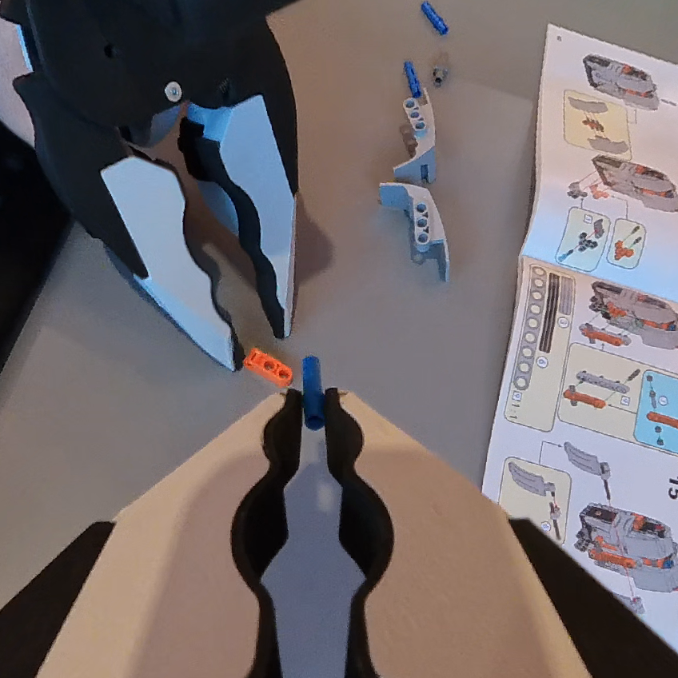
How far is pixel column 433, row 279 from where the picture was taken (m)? Maybe 0.344 metres.
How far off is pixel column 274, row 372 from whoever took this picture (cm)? It's roughly 29.7 centimetres from the lens.
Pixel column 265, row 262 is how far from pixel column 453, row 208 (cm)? ~13.2 centimetres
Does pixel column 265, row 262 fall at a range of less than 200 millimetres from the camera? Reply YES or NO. NO.
